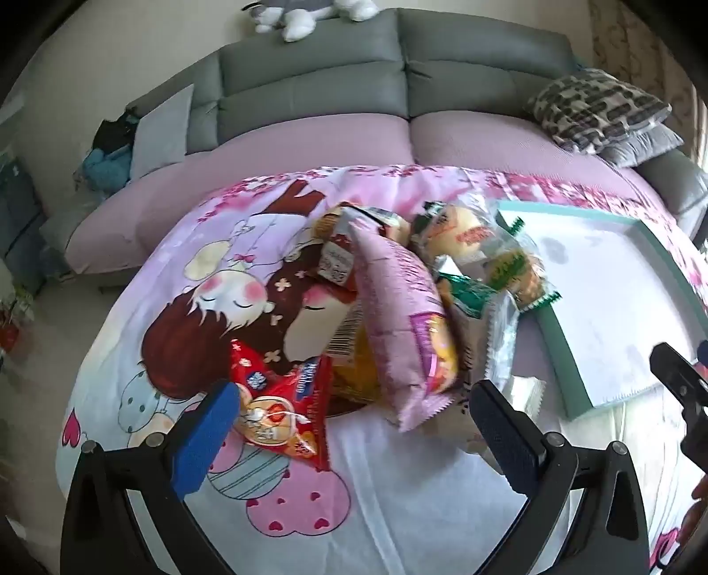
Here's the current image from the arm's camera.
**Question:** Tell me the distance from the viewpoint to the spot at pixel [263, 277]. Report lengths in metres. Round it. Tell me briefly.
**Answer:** Its depth is about 0.26 metres.

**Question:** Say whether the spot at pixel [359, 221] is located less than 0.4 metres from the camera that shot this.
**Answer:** Yep

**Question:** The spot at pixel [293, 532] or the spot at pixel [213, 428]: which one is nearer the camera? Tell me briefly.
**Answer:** The spot at pixel [213, 428] is closer.

